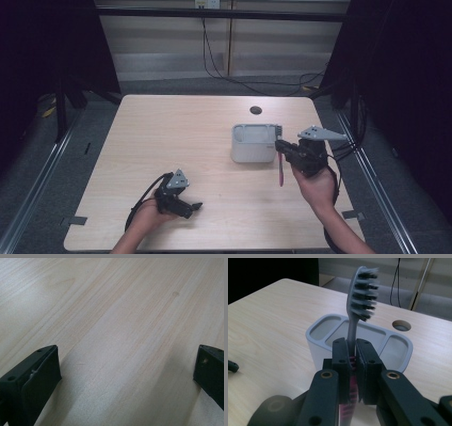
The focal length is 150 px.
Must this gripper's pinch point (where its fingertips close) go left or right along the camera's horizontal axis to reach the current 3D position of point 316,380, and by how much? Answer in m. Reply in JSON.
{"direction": "left", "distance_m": 0.017}

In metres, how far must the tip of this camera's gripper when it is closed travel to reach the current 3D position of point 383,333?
0.14

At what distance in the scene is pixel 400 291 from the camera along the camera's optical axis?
5.277 feet

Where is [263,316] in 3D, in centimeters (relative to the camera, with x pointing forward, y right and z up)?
(47.0, -24.1, 8.0)

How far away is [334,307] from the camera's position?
499mm

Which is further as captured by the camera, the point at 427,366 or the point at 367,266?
the point at 367,266

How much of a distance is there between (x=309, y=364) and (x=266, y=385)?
9.3 centimetres

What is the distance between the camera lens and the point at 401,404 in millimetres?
54

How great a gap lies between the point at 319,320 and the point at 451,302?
2.00 metres

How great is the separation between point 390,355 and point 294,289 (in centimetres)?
50.3

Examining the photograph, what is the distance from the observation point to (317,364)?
26.2 centimetres

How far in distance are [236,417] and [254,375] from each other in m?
0.08

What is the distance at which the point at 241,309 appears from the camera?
50.6cm

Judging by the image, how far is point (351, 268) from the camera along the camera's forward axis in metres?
1.64

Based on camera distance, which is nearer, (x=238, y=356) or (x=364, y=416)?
(x=364, y=416)

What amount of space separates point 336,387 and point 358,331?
207 mm

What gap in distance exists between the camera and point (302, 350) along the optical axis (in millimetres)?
360

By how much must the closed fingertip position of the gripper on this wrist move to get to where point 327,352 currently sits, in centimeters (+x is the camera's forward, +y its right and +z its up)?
(10.2, -2.4, -0.7)

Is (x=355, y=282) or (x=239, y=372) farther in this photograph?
(x=239, y=372)

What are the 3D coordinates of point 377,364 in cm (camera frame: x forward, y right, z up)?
(7.7, 1.9, -1.1)

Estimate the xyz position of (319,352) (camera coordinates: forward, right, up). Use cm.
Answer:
(22.9, -3.1, -1.5)

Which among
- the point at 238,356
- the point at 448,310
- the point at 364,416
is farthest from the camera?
the point at 448,310

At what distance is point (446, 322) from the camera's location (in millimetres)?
426

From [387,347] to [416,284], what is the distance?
146.3 cm

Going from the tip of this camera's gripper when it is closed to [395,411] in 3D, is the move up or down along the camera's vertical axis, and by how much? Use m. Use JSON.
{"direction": "down", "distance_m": 0.018}

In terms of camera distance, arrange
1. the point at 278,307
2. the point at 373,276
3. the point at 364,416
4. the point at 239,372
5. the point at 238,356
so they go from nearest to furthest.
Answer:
the point at 373,276 < the point at 364,416 < the point at 239,372 < the point at 238,356 < the point at 278,307

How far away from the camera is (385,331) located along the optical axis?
0.23 meters
